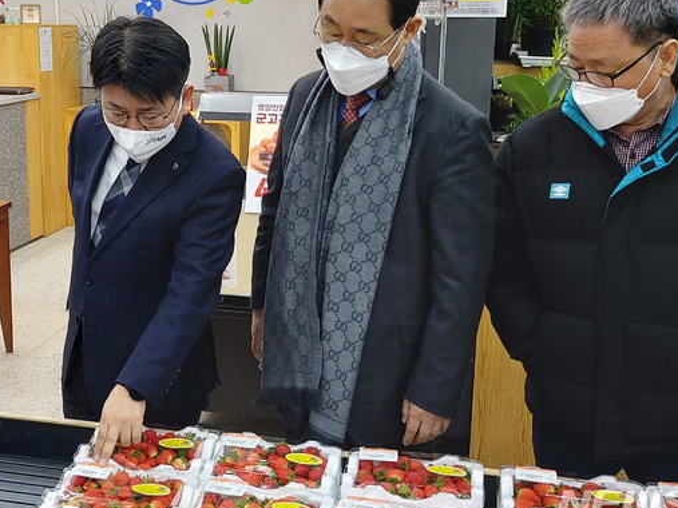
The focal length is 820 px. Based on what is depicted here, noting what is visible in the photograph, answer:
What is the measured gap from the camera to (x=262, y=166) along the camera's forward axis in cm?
278

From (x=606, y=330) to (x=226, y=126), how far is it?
1.75 meters

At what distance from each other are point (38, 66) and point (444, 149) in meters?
5.04

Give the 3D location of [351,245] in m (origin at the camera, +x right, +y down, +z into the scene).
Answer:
(0.02, -0.02, 1.56)

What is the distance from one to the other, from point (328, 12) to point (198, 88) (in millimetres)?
5468

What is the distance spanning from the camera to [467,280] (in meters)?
1.52

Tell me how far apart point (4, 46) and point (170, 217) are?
4.93 m

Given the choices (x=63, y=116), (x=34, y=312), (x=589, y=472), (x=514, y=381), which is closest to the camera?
(x=589, y=472)

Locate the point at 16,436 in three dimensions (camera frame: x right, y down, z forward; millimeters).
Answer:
(-617, 350, 1570)

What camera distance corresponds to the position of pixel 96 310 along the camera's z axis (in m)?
1.62

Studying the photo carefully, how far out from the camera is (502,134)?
3409 millimetres

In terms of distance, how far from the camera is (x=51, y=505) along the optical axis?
50.8 inches

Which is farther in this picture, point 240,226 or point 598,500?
point 240,226

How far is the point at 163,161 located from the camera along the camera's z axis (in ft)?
5.09

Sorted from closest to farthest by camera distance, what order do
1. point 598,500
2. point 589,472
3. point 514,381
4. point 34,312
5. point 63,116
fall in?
point 598,500, point 589,472, point 514,381, point 34,312, point 63,116

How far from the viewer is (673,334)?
155 centimetres

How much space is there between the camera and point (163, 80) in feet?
4.72

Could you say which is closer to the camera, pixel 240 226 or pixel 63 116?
pixel 240 226

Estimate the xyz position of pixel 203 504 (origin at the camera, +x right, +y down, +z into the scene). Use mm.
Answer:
(-212, 393, 1290)

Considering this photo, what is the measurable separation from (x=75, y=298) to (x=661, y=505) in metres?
1.14

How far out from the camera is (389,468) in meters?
1.39

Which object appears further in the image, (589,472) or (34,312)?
(34,312)

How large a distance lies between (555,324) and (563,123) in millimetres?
391
